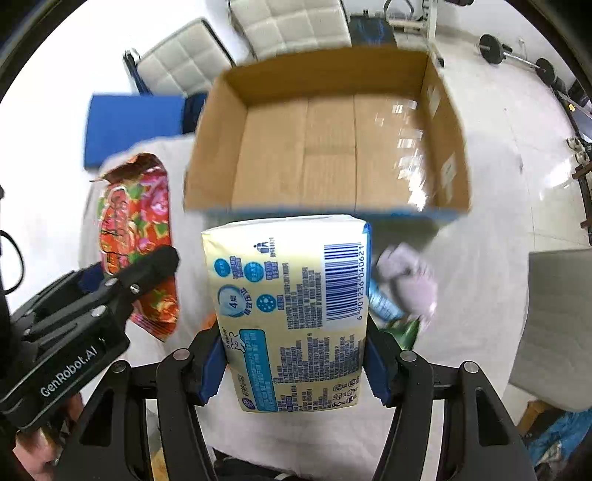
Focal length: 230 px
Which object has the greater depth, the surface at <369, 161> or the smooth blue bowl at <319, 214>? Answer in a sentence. The camera can't see the smooth blue bowl from here.
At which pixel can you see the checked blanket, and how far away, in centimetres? I can't answer that: there isn't a checked blanket in the photo.
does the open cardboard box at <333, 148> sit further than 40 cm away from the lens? nope
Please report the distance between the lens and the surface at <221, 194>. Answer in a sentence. The camera is 32.7 cm from the surface at <221, 194>.
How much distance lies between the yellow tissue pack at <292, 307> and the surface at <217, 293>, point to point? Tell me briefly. Best guess: 3.0 cm.
